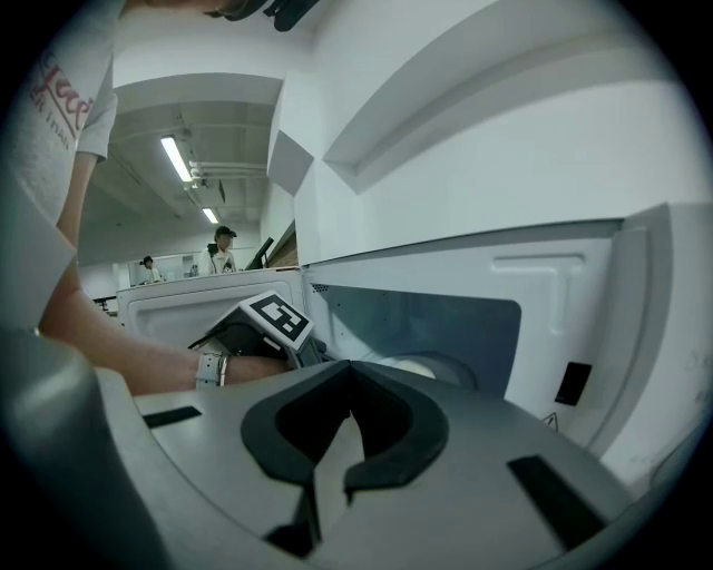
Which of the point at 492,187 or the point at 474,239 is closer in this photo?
the point at 474,239

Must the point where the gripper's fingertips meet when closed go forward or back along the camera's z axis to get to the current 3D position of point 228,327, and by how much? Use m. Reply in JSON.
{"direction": "forward", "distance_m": 0.026}

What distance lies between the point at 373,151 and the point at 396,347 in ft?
2.353

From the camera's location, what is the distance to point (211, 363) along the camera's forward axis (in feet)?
0.355

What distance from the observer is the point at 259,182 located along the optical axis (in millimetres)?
3071

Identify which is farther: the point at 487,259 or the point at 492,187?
the point at 492,187

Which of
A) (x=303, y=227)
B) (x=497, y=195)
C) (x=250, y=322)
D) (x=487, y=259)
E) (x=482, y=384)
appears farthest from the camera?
(x=303, y=227)

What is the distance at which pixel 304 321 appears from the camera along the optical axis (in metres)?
0.180

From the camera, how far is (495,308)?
264 mm

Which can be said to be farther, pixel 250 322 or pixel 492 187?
pixel 492 187

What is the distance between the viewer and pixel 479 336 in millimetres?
287

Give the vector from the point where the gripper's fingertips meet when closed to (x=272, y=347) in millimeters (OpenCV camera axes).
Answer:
(-64, 7, 27)

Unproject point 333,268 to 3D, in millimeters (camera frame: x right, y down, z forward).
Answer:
(-25, -14, 207)

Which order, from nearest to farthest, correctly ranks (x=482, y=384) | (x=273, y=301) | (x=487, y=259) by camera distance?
1. (x=487, y=259)
2. (x=273, y=301)
3. (x=482, y=384)

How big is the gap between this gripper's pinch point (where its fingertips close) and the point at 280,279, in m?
0.212

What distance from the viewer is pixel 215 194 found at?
2.986 meters

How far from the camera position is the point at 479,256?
0.073 meters

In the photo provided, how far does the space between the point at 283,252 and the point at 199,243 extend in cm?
376.5

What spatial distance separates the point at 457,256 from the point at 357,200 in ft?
2.356

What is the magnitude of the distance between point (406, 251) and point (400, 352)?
30.9 cm

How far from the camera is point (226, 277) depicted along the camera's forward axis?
233mm

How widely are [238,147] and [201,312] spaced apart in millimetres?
3399

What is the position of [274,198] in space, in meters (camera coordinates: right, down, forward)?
(-1.088, -1.122, 2.064)

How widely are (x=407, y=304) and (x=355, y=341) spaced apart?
17.1 centimetres

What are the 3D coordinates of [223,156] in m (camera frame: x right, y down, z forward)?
(-2.348, -2.232, 2.158)

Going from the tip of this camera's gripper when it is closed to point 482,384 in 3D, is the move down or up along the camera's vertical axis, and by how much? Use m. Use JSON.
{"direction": "down", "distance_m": 0.111}

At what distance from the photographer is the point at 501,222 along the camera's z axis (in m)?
0.287
